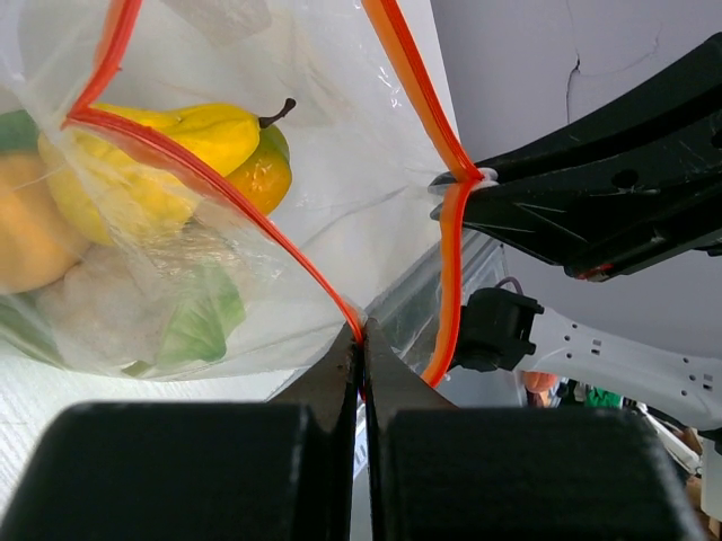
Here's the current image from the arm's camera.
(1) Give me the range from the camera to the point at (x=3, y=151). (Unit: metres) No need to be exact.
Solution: 0.20 m
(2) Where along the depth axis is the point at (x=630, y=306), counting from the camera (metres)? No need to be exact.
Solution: 0.73 m
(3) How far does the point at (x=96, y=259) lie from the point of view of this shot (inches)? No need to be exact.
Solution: 9 in
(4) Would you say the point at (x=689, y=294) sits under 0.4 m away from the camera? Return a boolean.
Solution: false
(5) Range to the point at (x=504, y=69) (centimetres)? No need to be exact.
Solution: 64 cm
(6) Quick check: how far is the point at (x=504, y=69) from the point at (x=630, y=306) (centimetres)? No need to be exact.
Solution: 43 cm
